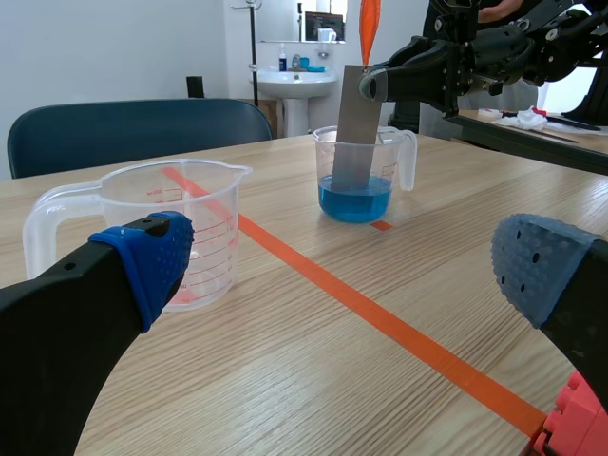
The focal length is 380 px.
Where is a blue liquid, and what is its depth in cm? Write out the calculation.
Position in the image: (364, 204)
Opposite edges: (319, 199), (388, 200)
Size in pixels = √((388 − 319)² + (200 − 199)²) = 69 px
Physical size ≈ 7.3 cm
Depth = focal length × physical size ÷ size in pixels = 380 × 7.3 ÷ 69 = 40.2 cm
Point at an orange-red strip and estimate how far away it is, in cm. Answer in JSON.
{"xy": [490, 393], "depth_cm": 20.3}
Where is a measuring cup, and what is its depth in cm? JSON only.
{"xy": [355, 173], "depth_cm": 36.1}
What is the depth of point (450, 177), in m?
0.558
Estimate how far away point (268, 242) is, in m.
0.353
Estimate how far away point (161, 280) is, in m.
0.096
